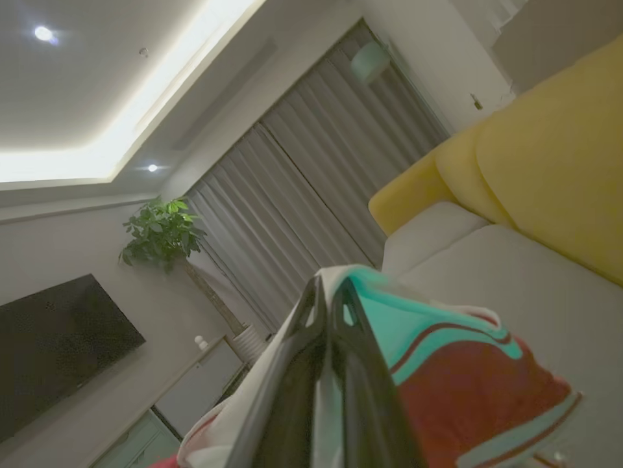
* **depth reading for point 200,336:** 3.06 m.
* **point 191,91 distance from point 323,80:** 1.30 m.
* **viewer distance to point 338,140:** 3.43 m.
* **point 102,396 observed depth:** 2.16 m.
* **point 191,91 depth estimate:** 2.91 m.
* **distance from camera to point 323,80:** 3.37 m.
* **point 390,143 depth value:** 3.30 m.
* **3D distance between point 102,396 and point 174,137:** 2.41 m.
